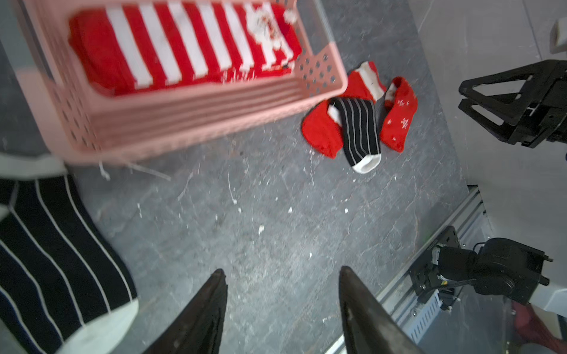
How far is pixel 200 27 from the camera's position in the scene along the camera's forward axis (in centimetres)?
22.1

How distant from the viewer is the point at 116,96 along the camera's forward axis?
206 millimetres

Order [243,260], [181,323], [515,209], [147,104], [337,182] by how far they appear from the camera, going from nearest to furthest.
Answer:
[181,323], [147,104], [243,260], [337,182], [515,209]

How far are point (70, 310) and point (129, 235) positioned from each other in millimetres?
65

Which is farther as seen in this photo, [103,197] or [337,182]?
[337,182]

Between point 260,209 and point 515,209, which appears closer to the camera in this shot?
point 260,209

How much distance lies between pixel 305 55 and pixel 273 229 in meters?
0.244

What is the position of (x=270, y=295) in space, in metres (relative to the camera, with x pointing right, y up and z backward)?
(-0.018, -0.146, -0.271)

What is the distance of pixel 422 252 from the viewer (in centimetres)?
44.1

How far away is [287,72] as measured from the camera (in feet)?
1.005

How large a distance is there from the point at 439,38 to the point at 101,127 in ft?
2.596

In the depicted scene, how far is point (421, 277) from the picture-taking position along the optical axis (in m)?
0.412

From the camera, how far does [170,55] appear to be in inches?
8.24

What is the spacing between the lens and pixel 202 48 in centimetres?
22.3

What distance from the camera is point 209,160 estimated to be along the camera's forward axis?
0.252 metres

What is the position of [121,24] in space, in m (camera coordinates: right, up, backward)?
(-0.159, 0.140, -0.188)

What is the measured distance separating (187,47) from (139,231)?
195 millimetres

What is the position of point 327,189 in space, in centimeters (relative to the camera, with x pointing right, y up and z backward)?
(7.3, -1.8, -33.5)

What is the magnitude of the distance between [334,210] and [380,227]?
0.116 m

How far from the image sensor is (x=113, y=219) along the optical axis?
204mm

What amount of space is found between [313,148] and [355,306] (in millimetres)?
271

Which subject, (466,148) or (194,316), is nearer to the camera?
(194,316)

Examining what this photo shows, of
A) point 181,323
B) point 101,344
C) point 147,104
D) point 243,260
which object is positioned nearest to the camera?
point 181,323
